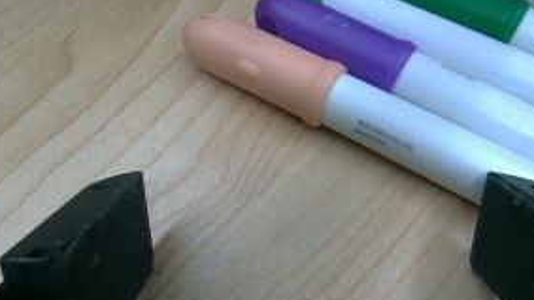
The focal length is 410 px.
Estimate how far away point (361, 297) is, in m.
0.10
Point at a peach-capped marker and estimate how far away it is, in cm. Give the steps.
Location: (299, 80)
Endpoints: (417, 173), (443, 119)
Apparent size = √((443 − 417)² + (173 − 119)²) = 60 px
Physical size ≈ 1.5 cm
Distance = focal length × physical size ÷ apparent size = 410 × 1.5 ÷ 60 = 10.2 cm
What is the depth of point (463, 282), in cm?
9.9
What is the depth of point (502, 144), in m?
0.10
